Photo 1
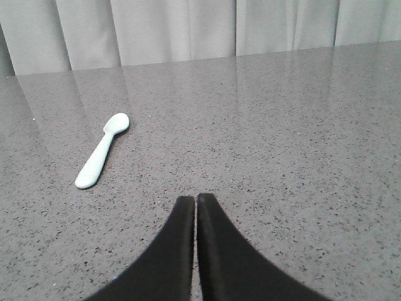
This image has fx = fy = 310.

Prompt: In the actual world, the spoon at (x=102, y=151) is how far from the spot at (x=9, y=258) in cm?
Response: 14.5

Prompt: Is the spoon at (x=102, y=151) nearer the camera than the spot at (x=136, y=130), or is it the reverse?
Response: spoon at (x=102, y=151)

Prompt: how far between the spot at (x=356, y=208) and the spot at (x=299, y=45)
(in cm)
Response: 56.0

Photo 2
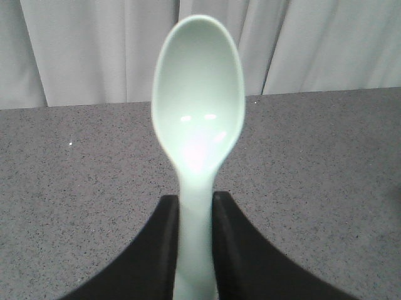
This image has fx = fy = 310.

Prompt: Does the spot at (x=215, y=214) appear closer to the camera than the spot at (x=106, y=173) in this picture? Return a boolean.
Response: true

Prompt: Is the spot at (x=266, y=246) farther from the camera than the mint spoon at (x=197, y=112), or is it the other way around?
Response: mint spoon at (x=197, y=112)

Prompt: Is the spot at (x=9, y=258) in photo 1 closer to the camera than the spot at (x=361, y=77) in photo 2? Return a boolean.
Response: true

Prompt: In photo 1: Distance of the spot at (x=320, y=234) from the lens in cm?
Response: 23.2

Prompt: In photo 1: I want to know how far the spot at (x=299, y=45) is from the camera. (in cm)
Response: 72.9

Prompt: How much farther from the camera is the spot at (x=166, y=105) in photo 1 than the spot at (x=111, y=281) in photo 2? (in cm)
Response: 42.9

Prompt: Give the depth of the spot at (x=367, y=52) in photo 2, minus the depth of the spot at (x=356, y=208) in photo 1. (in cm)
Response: 51.0

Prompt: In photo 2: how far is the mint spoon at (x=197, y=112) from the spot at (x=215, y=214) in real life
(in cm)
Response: 5.3

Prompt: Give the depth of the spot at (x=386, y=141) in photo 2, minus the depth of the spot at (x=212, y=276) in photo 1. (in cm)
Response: 60.2

